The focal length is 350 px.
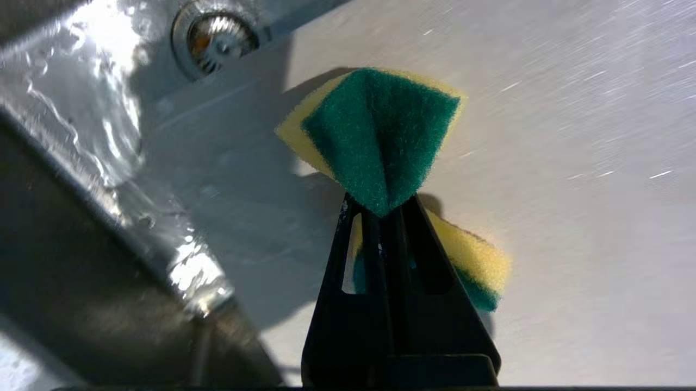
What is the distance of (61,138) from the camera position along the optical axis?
15.67 inches

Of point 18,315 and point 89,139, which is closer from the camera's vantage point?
point 18,315

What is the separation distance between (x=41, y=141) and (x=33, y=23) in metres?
0.124

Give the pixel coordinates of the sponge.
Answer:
[381, 131]

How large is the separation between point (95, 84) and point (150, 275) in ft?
0.762

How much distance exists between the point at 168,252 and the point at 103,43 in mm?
257

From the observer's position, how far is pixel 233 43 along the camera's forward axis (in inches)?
17.81

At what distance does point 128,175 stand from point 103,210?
1.90 inches

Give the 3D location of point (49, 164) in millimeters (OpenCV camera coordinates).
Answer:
(-337, -41, 390)

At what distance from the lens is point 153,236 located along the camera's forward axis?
429mm

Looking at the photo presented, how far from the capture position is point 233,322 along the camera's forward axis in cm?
45.4

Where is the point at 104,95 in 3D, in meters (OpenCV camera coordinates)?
(-0.289, -0.125, 0.410)

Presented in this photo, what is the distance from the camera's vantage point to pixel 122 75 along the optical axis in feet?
1.361

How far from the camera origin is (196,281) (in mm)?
443

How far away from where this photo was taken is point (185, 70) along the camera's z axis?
436 millimetres

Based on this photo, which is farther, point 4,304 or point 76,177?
point 76,177

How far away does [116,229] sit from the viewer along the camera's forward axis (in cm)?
41.3

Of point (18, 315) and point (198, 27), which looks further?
point (198, 27)
